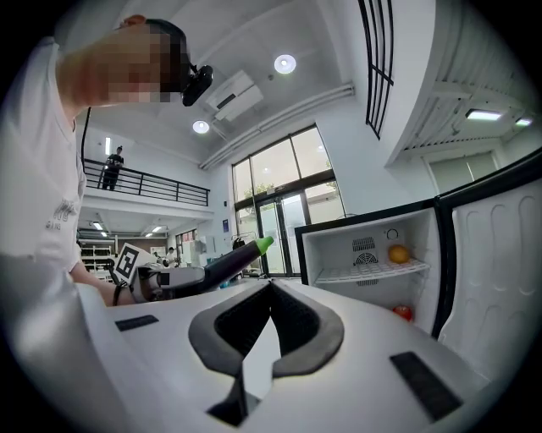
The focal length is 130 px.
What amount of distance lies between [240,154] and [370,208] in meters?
4.42

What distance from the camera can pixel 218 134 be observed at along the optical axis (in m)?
3.77

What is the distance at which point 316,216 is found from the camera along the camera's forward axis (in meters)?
3.24

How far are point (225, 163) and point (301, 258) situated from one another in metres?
5.17

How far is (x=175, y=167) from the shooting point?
3.70 metres

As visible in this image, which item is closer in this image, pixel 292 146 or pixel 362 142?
pixel 362 142

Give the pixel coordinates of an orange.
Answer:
(398, 253)

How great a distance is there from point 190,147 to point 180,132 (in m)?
0.69

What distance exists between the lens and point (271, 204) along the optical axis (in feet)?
12.75

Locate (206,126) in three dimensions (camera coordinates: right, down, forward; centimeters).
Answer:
(-202.8, -282.2, 323.4)

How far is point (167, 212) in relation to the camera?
11.137 feet

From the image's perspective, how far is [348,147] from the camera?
2.63m

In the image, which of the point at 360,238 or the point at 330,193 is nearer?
the point at 360,238

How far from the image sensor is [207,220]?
476.2cm

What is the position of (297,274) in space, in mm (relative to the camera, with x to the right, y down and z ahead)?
(717, 1579, 3305)

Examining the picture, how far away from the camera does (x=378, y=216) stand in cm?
26.5

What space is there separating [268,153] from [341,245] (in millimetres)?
4285

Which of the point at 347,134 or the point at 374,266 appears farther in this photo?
the point at 347,134

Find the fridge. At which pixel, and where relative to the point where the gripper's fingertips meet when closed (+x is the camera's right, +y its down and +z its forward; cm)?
(373, 253), offset (40.2, 8.9, 30.6)
